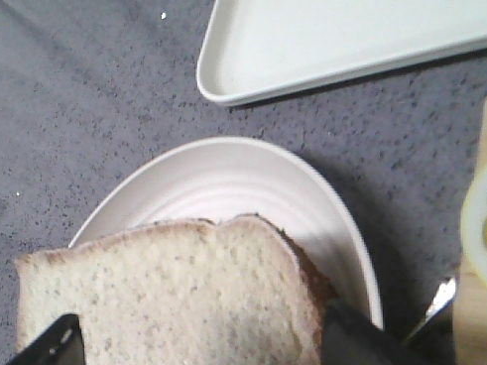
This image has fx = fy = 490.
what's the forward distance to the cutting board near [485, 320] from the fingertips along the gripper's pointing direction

1.7 centimeters

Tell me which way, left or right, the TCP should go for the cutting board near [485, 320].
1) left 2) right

2)

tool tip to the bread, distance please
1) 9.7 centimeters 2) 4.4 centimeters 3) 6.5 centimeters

2)

